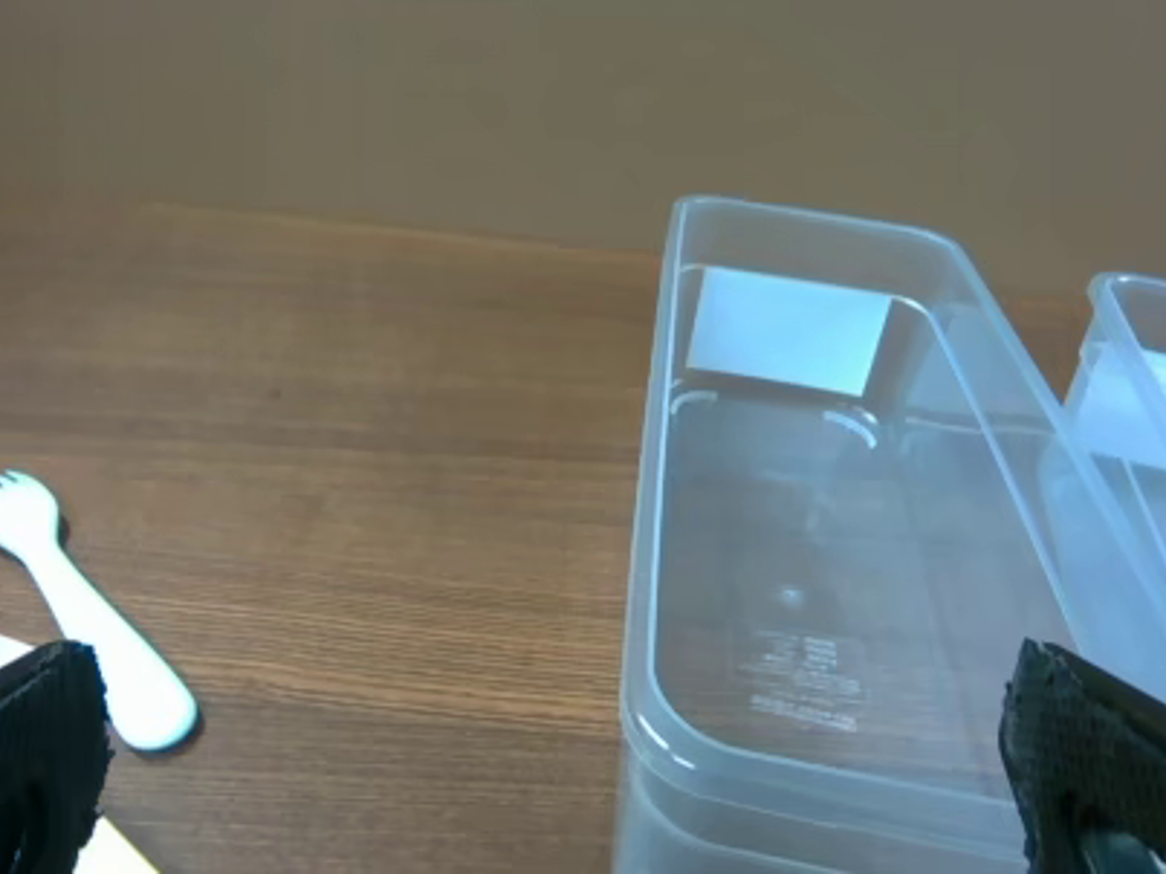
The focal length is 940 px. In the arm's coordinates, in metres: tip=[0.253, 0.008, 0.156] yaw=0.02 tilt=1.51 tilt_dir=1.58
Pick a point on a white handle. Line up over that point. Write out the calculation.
White handle: at (149, 698)
Spot straight below the gripper: below the image
Gap right in the image ≈ -0.104 m
Gap up in the image ≈ 0.127 m
Image right, in the arm's axes = (cos(yaw), sin(yaw)) = (cos(0.02), sin(0.02)) = (1.000, 0.020)
Image up, in the arm's axes = (-sin(yaw), cos(yaw)) = (-0.020, 1.000)
Move = gap right * image right + gap up * image up = -0.104 * (1.000, 0.020) + 0.127 * (-0.020, 1.000) = (-0.107, 0.125) m
Target = tip + move = (0.253, 0.008) + (-0.107, 0.125) = (0.146, 0.133) m
Distance to move = sqrt((-0.107)^2 + 0.125^2) = 0.165 m
Lined up already (within 0.02 m)? 0.165 >= 0.02, so no
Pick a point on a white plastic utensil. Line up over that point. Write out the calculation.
White plastic utensil: at (10, 499)
Spot straight below the gripper: below the image
Gap right in the image ≈ -0.188 m
Gap up in the image ≈ 0.212 m
Image right, in the arm's axes = (cos(yaw), sin(yaw)) = (cos(0.02), sin(0.02)) = (1.000, 0.020)
Image up, in the arm's axes = (-sin(yaw), cos(yaw)) = (-0.020, 1.000)
Move = gap right * image right + gap up * image up = -0.188 * (1.000, 0.020) + 0.212 * (-0.020, 1.000) = (-0.192, 0.208) m
Target = tip + move = (0.253, 0.008) + (-0.192, 0.208) = (0.061, 0.216) m
Distance to move = sqrt((-0.192)^2 + 0.208^2) = 0.283 m
Lined up already (within 0.02 m)? 0.283 >= 0.02, so no
